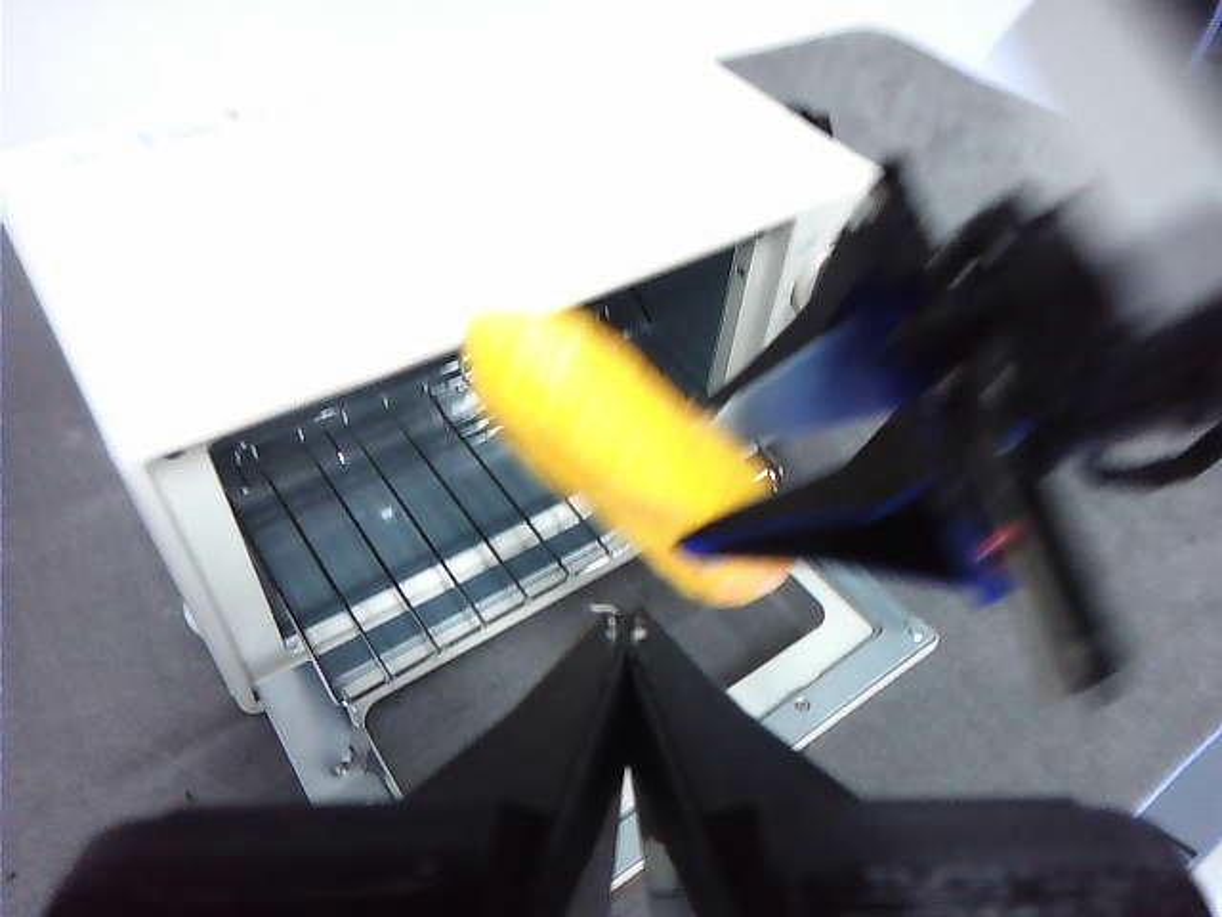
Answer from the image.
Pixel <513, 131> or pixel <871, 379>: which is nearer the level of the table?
pixel <513, 131>

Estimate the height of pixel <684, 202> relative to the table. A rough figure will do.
8 in

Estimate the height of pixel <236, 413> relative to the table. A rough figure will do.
8 in

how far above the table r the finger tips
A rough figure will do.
12 in

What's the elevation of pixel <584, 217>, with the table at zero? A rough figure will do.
8 in

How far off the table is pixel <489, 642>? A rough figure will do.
0 in

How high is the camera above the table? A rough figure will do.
16 in

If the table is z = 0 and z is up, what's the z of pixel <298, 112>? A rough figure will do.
8 in

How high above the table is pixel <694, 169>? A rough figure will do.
8 in

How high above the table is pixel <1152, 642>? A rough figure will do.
0 in

